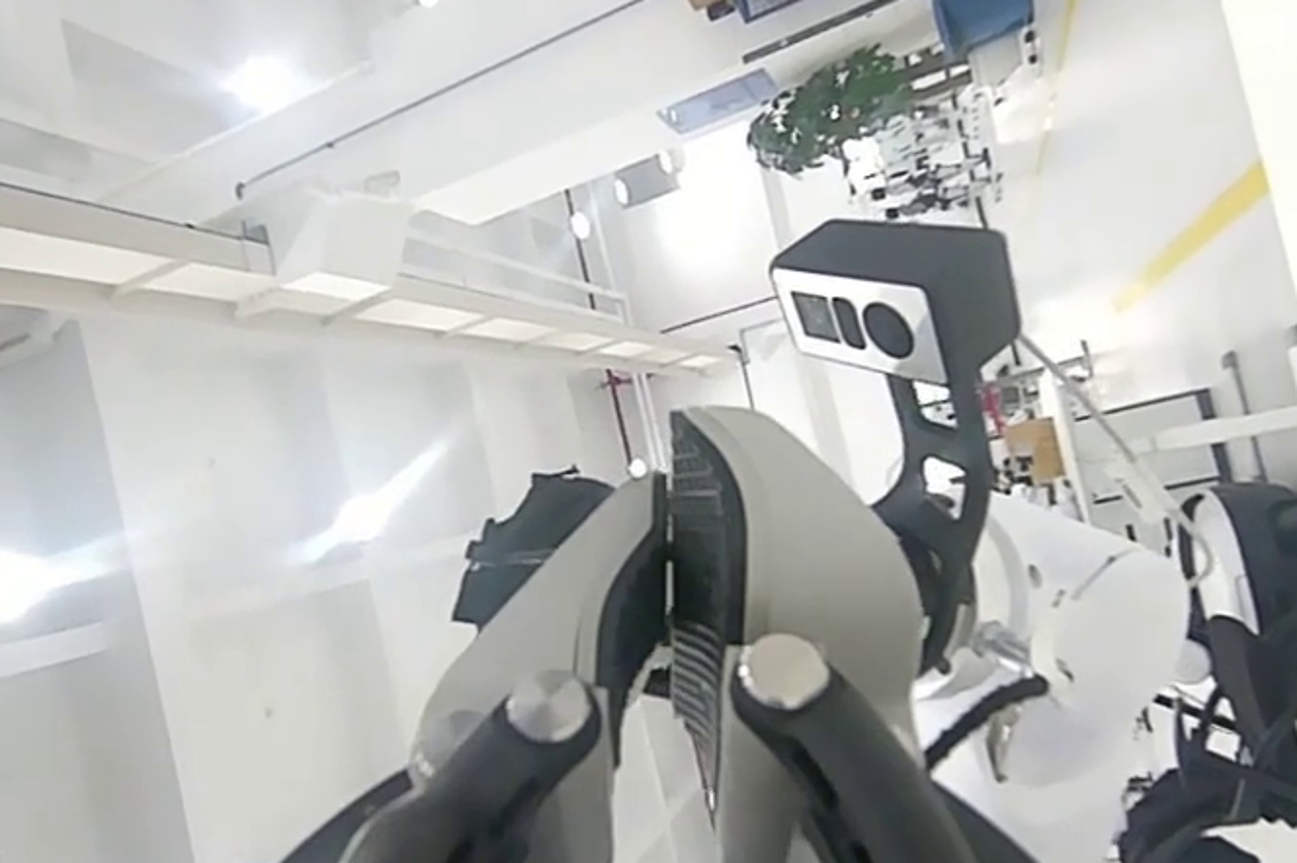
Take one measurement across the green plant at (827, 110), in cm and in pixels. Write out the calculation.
True size ~ 110.2 cm
Edge pixels: (756, 153), (905, 64)
Apparent size = sqrt((905 - 756)**2 + (153 - 64)**2) = 174 px
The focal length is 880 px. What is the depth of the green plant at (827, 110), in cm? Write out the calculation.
Distance = focal length * true size / apparent size = 880 * 110.2 / 174 = 557.3 cm
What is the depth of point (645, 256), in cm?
754.8
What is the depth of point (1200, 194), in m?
2.935
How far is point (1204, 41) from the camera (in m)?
2.579
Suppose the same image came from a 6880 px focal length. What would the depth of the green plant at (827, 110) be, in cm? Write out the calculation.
Distance = focal length * true size / apparent size = 6880 * 110.2 / 174 = 4357.3 cm
